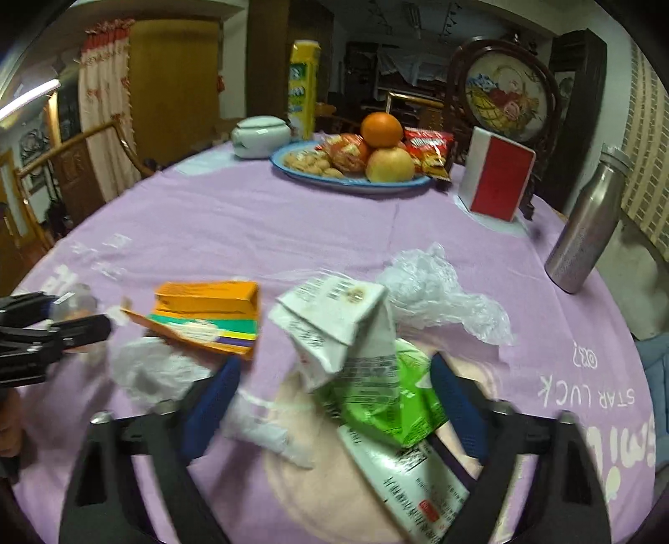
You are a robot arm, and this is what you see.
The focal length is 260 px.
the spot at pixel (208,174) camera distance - 0.436m
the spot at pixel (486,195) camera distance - 0.361m
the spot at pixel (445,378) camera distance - 0.092m
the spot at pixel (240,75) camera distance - 1.681m
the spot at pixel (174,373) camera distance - 0.108m
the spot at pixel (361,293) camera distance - 0.098m
